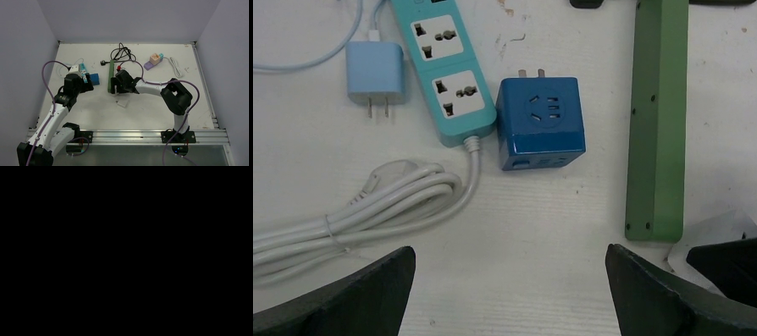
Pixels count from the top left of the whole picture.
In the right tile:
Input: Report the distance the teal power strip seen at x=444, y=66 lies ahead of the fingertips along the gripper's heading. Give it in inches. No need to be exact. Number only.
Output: 7
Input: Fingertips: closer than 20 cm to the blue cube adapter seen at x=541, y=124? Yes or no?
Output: Yes
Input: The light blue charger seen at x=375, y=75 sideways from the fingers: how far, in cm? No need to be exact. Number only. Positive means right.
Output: -11
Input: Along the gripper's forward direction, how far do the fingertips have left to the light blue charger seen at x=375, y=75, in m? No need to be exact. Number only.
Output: 0.16
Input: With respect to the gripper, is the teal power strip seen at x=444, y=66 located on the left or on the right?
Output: left
